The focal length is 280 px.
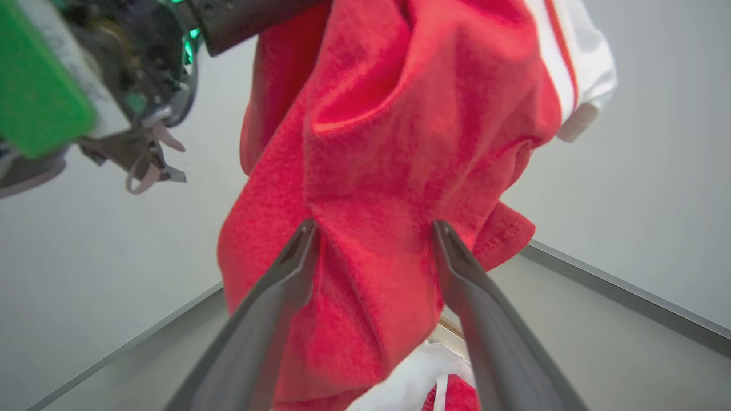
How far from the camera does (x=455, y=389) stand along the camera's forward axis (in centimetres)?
38.5

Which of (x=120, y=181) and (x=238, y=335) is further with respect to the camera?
(x=120, y=181)

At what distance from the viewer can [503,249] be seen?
0.154 m

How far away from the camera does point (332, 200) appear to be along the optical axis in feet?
0.334

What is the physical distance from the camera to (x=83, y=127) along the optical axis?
0.062 m

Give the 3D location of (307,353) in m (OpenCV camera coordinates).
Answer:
(-0.022, 0.057, 0.107)

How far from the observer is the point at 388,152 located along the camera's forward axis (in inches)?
3.75

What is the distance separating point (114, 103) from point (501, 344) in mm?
106

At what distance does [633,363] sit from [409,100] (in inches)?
27.05

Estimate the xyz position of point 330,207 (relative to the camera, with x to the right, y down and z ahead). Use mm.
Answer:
(-13, 1, 102)

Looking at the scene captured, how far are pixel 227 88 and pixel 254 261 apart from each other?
16.85 inches

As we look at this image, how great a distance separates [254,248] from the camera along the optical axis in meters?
0.107

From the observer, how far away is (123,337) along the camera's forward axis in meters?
0.477

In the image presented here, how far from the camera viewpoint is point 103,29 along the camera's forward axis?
6.1 centimetres

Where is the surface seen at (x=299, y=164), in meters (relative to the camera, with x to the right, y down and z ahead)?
(-0.024, -0.015, 0.101)

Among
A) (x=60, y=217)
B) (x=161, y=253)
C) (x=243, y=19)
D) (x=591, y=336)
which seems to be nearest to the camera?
(x=243, y=19)

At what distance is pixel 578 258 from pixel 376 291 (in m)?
0.625

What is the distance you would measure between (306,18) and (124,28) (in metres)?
0.052

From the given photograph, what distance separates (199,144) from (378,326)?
458 mm

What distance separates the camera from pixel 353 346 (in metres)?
0.108

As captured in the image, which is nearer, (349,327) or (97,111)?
(97,111)

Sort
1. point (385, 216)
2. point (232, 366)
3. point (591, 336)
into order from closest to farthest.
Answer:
point (232, 366) < point (385, 216) < point (591, 336)

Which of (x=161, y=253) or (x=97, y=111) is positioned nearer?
(x=97, y=111)
